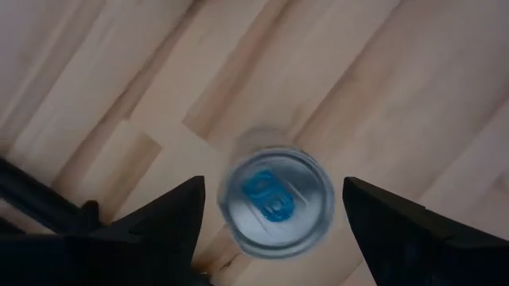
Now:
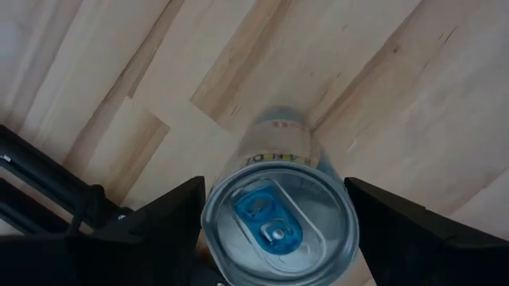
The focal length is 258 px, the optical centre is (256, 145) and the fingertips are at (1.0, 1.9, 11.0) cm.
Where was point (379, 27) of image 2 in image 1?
[339, 61]
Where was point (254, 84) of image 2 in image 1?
[238, 107]
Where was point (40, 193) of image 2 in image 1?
[26, 216]
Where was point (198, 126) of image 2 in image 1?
[189, 145]
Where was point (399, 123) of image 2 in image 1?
[359, 137]
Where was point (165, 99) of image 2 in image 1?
[160, 121]
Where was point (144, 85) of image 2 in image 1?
[140, 108]
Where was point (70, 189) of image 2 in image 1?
[59, 209]
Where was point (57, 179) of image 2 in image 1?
[46, 201]
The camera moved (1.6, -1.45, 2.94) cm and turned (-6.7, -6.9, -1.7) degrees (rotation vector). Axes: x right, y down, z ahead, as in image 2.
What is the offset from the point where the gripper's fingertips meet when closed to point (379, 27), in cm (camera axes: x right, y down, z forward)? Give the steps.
Match in image 1: (339, 61)
Lens distortion: small
Corrected for the turn = (339, 61) rotated by (6.7, 6.9, 1.7) degrees = (383, 24)
Disparity in x = 383 - 379 = 4 px, too small to triangulate
Depth: about 18.4 cm
Right of the camera: about 8.9 cm
Down from the camera: about -8.5 cm
Offset = (right, down, depth) - fingertips = (8.9, -8.5, 18.4) - (1.0, 1.9, 11.0) = (7.9, -10.4, 7.4) cm
If I closed now, would that point be between the fingertips? no
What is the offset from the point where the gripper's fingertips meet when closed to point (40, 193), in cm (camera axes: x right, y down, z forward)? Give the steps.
Match in image 1: (26, 216)
Lens distortion: small
Corrected for the turn = (26, 216) rotated by (6.7, 6.9, 1.7) degrees = (79, 174)
Disparity in x = 79 - 40 = 39 px
Pixels from centre = 79 - 256 = -177 px
Depth = (focal length * move right - pixels from centre * move ahead) / disparity = (258 * 1.6 - (-177) * 2.94) / 39 = (412.8 - (-520.38)) / 39 = 933.18 / 39 = 23.9 cm
Right of the camera: about -20.3 cm
Down from the camera: about 4.5 cm
Offset = (right, down, depth) - fingertips = (-20.3, 4.5, 23.9) - (1.0, 1.9, 11.0) = (-21.3, 2.6, 12.9) cm
If I closed now, would that point be between the fingertips? no
